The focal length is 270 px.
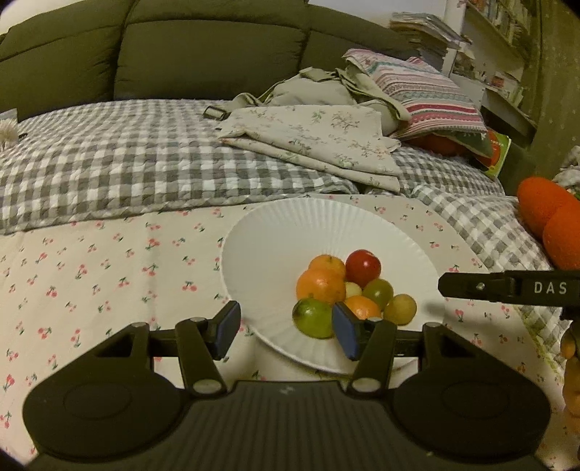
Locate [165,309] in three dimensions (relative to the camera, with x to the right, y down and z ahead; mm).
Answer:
(-104, 57, 213)

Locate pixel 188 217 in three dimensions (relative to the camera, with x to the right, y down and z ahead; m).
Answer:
(-0.117, -0.031, 0.307)

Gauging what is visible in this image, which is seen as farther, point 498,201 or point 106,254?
point 498,201

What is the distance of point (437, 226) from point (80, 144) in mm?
547

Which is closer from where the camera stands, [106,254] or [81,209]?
[106,254]

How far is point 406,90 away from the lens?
51.9 centimetres

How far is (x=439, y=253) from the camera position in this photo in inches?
12.42

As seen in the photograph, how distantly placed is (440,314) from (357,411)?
19.7 cm

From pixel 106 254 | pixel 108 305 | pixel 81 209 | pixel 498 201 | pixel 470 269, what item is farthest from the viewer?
pixel 498 201

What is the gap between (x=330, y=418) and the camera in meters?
0.050

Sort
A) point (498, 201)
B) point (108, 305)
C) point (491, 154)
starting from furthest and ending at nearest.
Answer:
point (491, 154)
point (498, 201)
point (108, 305)

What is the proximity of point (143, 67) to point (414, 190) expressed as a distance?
2.575 feet

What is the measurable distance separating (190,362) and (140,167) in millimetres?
315

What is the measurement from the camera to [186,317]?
21.2 centimetres

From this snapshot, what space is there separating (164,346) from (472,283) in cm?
18.7

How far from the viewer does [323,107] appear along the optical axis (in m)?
0.507

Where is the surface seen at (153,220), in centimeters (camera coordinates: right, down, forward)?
(-15.6, -2.7, 29.0)

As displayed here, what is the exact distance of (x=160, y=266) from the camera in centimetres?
24.8

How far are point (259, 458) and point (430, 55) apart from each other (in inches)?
54.13

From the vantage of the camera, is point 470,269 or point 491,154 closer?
point 470,269

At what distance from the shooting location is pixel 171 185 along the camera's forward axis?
310 millimetres

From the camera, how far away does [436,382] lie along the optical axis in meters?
0.055

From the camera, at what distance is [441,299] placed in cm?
22.1
